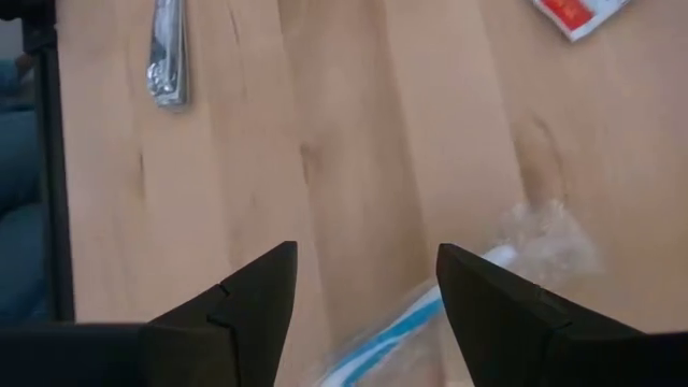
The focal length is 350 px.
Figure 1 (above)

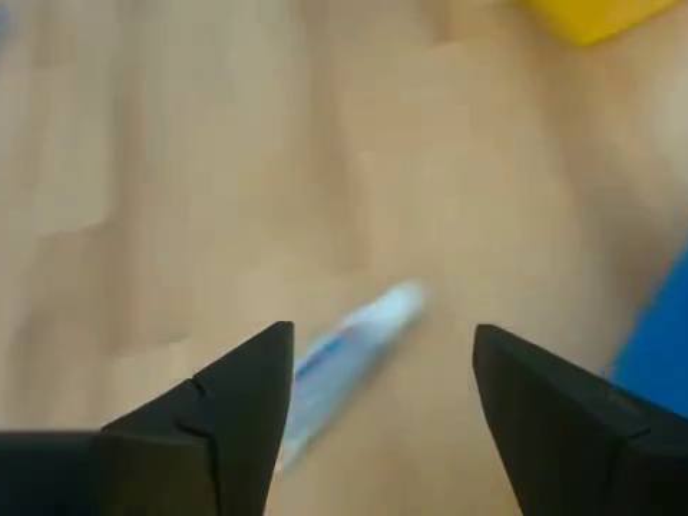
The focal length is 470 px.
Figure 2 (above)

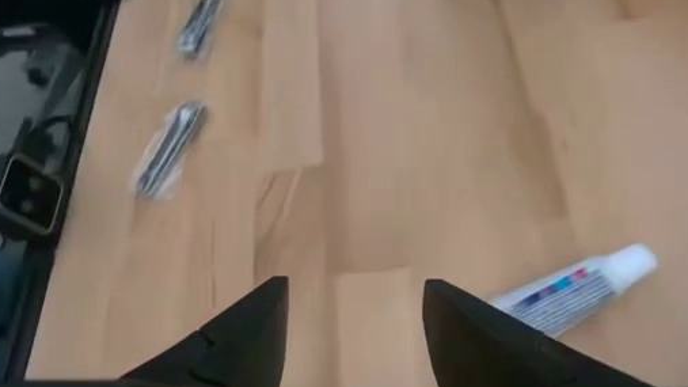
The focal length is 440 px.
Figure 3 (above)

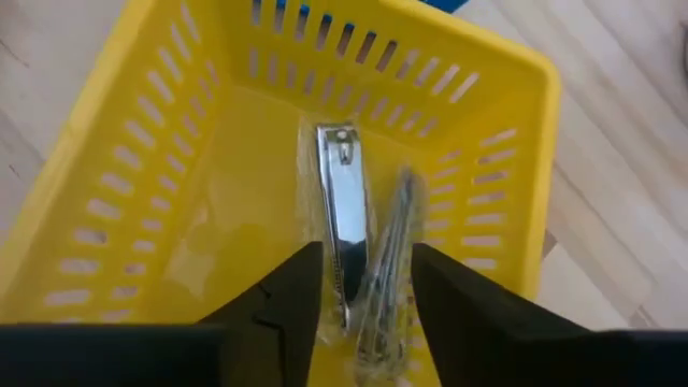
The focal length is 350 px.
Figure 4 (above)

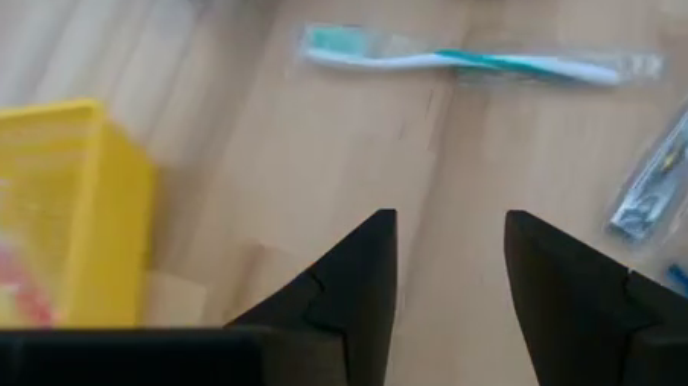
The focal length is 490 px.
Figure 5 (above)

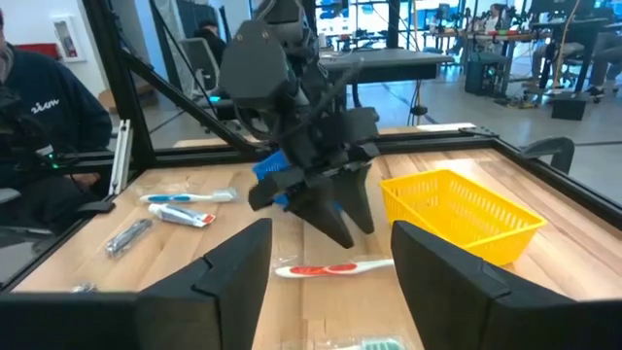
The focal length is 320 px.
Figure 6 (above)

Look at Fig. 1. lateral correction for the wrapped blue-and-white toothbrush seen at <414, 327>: right
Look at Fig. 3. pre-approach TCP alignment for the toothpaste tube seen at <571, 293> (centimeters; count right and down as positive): [11, 5]
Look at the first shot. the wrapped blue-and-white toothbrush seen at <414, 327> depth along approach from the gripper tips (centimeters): 2
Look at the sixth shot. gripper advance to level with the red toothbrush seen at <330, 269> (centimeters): 20
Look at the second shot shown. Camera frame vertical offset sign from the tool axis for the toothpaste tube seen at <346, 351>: down
